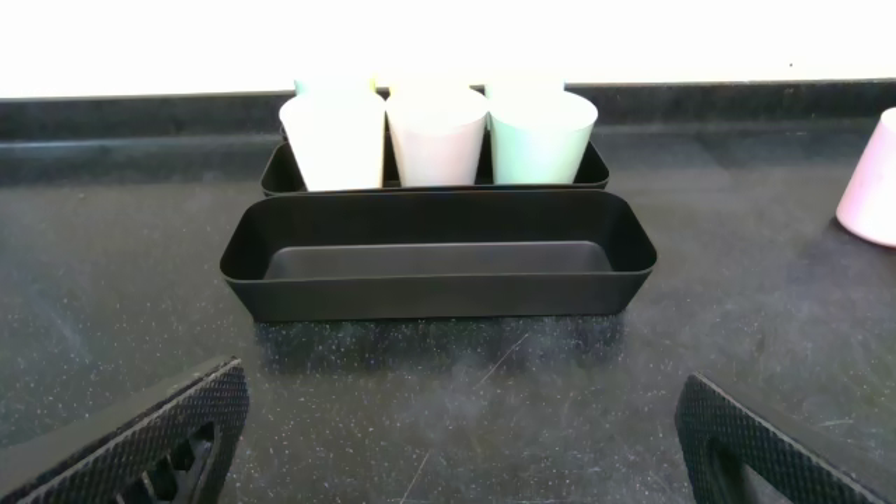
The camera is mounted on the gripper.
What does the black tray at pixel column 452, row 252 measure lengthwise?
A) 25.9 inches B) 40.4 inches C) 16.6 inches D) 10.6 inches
D
